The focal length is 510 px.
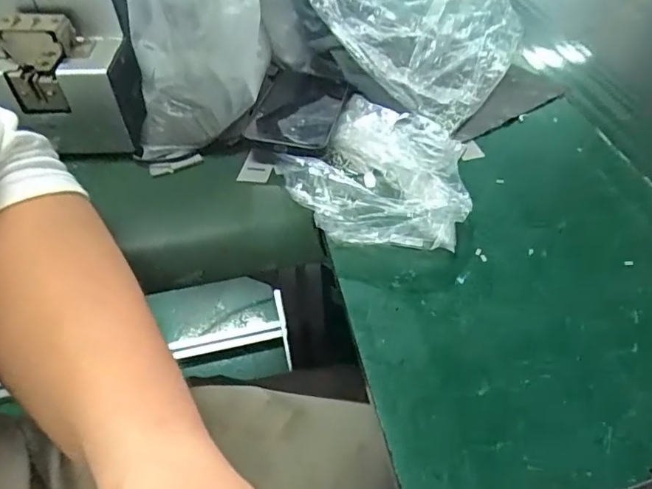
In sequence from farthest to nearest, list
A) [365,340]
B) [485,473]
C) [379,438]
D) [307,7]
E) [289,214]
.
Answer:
1. [307,7]
2. [379,438]
3. [289,214]
4. [365,340]
5. [485,473]

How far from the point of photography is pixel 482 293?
0.355 meters

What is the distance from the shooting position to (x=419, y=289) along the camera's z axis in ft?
1.169

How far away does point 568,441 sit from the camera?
27.8cm

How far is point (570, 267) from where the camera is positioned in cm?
36.0

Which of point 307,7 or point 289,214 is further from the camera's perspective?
point 307,7

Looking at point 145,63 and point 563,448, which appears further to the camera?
point 145,63

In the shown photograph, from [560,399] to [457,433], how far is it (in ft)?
0.217

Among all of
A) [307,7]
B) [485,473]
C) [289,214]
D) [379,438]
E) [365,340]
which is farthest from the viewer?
[307,7]

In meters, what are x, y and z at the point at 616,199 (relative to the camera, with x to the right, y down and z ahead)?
(0.236, -0.036, 0.403)

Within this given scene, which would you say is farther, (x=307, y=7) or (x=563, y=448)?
(x=307, y=7)

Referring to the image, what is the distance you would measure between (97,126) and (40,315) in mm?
230

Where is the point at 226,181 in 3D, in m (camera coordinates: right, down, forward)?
(-0.082, -0.052, 0.431)

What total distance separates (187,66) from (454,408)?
327 millimetres

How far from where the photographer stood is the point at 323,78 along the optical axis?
0.546 metres

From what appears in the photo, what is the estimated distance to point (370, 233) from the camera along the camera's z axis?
372 mm

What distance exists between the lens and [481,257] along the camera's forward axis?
0.375 metres

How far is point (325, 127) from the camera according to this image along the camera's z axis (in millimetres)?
594

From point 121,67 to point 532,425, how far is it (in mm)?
408

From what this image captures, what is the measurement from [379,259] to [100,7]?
11.90 inches

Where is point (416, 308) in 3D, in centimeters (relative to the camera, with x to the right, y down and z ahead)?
(6.2, 4.4, 34.7)

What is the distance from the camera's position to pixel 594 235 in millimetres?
378

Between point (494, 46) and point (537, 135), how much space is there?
154 millimetres
